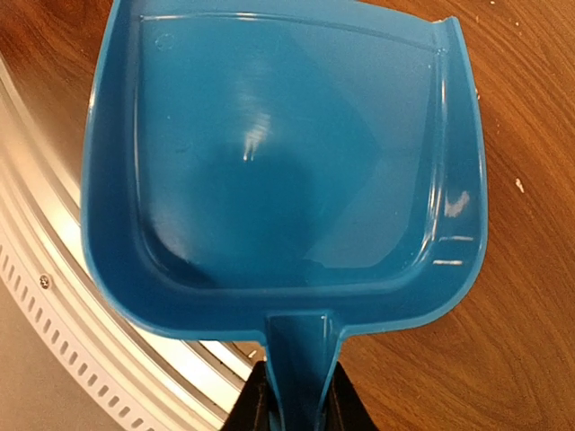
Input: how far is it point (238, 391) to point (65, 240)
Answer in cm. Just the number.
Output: 15.1
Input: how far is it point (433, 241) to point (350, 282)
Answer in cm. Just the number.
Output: 3.4
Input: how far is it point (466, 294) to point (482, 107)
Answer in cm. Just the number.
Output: 10.8
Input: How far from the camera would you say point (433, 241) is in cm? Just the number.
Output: 10.0
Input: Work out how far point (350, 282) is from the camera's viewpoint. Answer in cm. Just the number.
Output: 9.6
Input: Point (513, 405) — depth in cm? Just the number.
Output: 14.9
